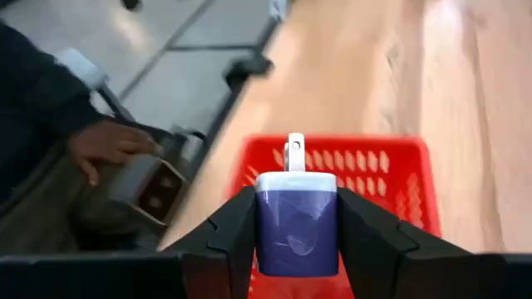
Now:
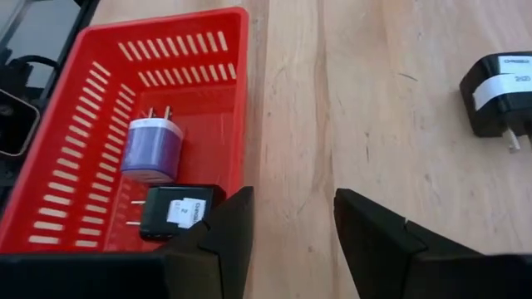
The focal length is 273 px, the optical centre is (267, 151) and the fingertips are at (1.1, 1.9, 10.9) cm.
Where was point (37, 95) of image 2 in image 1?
[185, 165]
